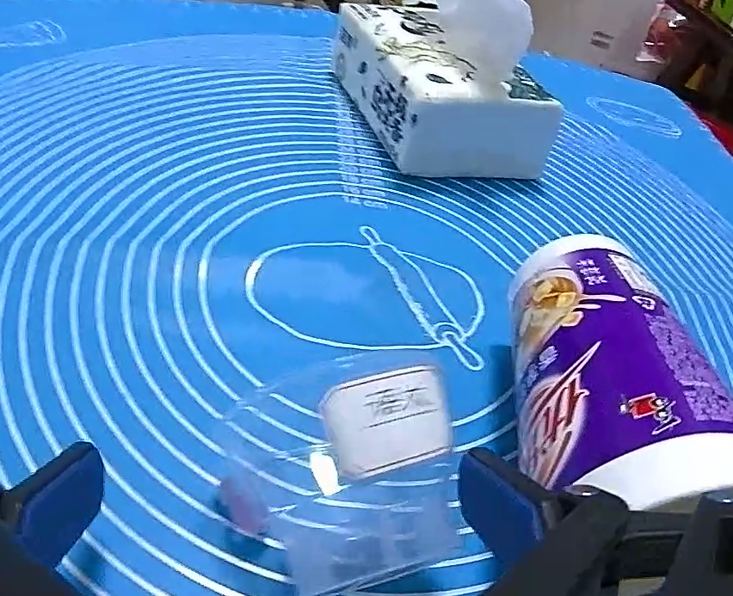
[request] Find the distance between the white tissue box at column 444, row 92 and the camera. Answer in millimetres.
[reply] 298 millimeters, roughly.
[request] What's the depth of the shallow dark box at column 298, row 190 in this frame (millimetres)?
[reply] I don't see a shallow dark box.
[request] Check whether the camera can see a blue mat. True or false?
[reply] true
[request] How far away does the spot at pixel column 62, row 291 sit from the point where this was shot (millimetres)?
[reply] It's roughly 221 millimeters from the lens.
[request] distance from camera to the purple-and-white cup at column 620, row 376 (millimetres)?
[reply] It's 157 millimeters away.
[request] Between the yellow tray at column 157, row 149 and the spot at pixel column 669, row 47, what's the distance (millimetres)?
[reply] I don't see any yellow tray in this image.
